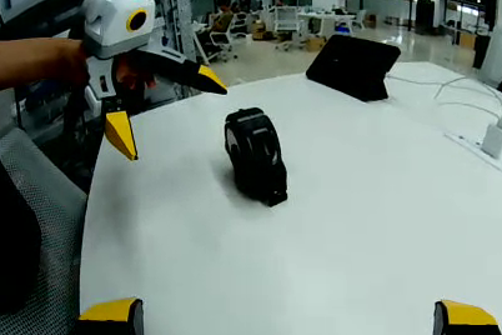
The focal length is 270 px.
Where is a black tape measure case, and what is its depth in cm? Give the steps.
Location: (251, 136)
Endpoints: (242, 110), (269, 204)
Size in pixels = √((269 - 242)² + (204 - 110)²) = 98 px
Real size ≈ 10.8 cm
Distance from the camera = focal length × real size / size in pixels = 270 × 10.8 / 98 = 29.8 cm
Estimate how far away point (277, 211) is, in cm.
28.0
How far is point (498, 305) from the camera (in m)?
0.163
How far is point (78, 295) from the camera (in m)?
0.202
